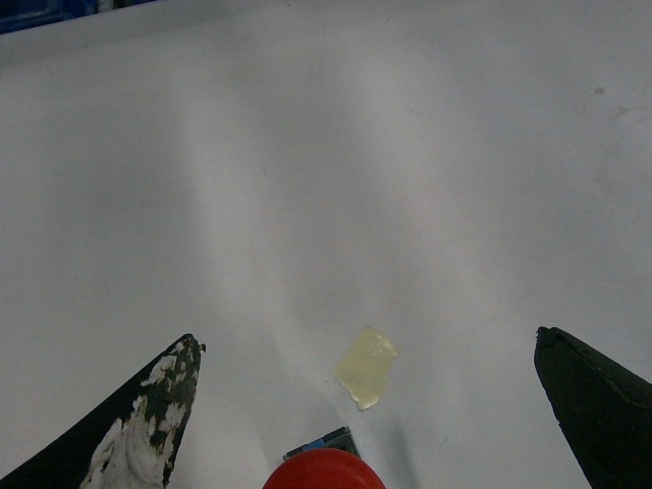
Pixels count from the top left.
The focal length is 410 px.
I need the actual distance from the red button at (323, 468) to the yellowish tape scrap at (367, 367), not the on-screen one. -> 0.084 m.
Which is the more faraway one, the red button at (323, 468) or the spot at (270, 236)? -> The spot at (270, 236).
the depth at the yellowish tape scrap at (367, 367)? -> 0.192 m.
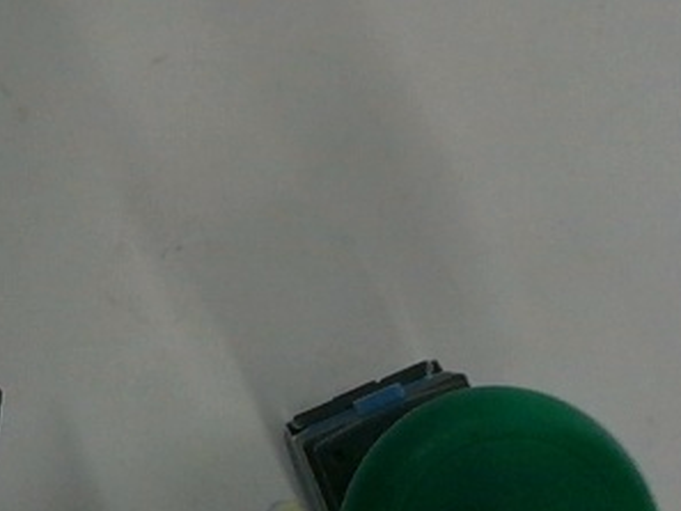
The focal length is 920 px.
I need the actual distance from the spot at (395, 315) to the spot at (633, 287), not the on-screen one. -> 0.049 m.
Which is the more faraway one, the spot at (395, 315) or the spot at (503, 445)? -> The spot at (395, 315).
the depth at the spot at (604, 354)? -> 0.186 m.
